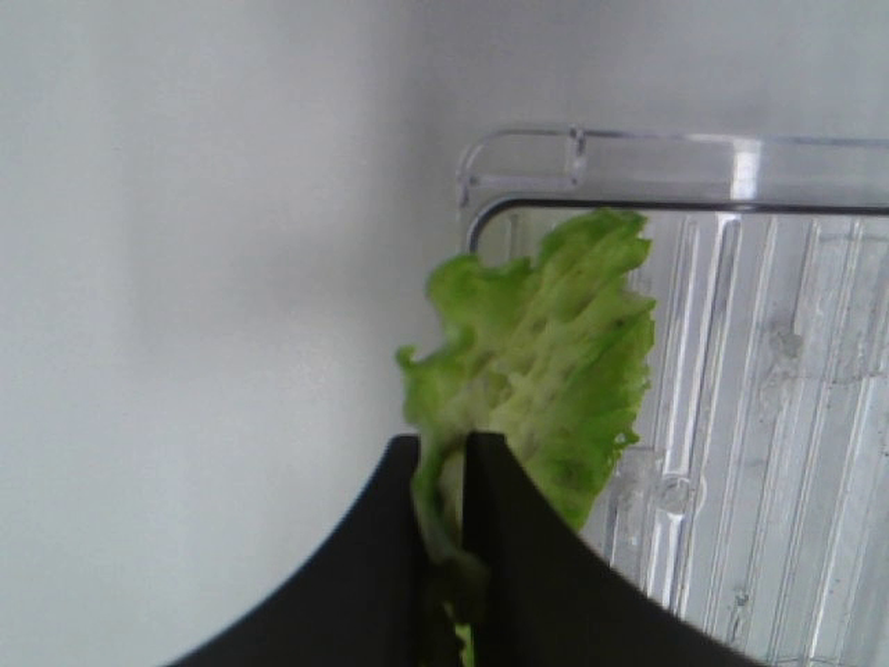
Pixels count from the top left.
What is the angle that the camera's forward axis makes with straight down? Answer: About 18°.
